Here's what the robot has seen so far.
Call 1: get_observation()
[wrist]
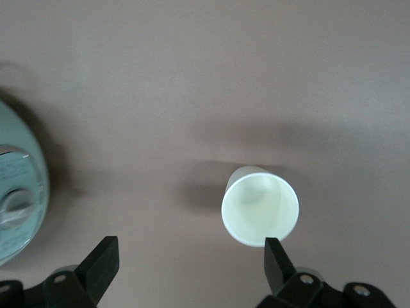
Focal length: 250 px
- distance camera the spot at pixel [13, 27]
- 0.301 m
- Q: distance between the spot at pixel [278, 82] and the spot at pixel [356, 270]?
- 0.284 m
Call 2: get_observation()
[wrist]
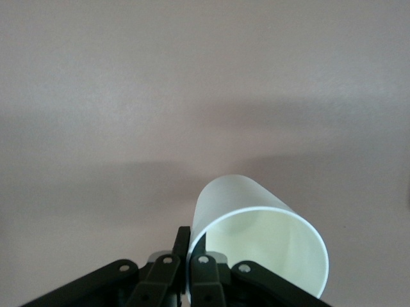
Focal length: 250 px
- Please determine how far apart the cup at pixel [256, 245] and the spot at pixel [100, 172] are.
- 0.195 m
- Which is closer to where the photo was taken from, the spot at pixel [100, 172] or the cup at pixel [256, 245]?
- the cup at pixel [256, 245]
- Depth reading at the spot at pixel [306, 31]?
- 0.271 m
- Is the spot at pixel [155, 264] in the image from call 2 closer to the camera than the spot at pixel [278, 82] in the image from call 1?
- yes
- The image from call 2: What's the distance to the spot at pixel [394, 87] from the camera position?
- 0.287 m
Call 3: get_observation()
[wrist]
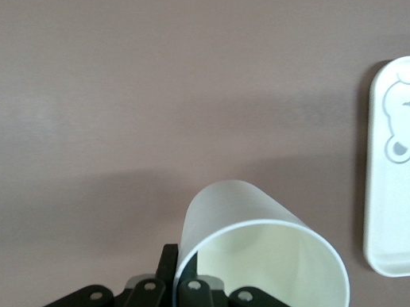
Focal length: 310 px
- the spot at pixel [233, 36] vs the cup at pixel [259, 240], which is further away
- the spot at pixel [233, 36]
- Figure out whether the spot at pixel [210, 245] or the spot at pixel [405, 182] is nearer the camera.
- the spot at pixel [210, 245]
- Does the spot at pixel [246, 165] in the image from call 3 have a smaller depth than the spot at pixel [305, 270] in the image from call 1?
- no
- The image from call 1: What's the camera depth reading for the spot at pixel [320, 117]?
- 0.310 m
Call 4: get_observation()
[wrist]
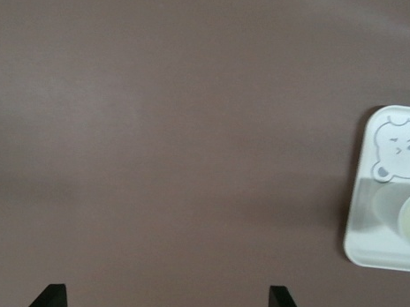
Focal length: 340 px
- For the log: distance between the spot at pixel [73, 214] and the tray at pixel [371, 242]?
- 0.418 m
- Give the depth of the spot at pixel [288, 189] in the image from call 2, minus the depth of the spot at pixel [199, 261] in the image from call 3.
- 0.099 m
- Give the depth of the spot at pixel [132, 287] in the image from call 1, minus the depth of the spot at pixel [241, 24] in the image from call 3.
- 0.076 m
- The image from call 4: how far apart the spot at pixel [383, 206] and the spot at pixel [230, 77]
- 0.258 m
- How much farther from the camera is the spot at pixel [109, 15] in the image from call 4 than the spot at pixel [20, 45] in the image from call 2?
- 0.190 m
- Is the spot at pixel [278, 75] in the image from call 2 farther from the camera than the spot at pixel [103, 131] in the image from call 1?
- no
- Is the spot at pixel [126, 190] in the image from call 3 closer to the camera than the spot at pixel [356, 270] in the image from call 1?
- yes
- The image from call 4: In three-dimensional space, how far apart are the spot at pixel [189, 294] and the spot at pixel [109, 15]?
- 0.399 m
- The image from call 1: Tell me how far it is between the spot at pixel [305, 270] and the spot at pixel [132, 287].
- 0.326 m
